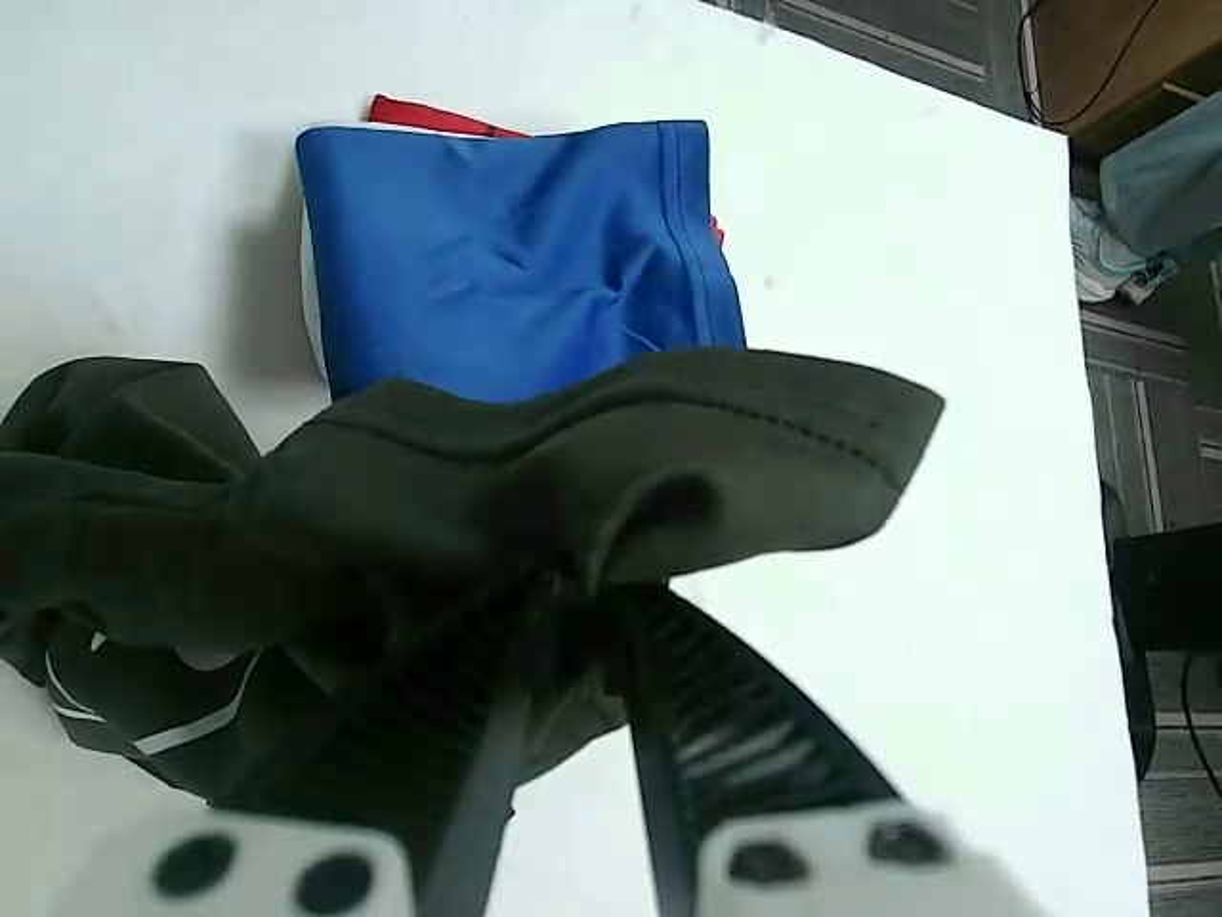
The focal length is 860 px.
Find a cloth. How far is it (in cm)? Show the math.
Pixel: (562, 258)
Edges: (313, 264), (723, 260)
Size in pixels = sqrt((723 - 313)^2 + (264 - 260)^2) = 410 px
Real size: about 15.0 cm
Distance from the camera = focal length * real size / size in pixels = 860 * 15.0 / 410 = 31.5 cm
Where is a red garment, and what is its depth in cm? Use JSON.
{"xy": [388, 109], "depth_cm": 36.7}
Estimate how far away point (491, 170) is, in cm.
32.9
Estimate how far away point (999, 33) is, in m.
1.55
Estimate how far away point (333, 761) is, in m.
0.09
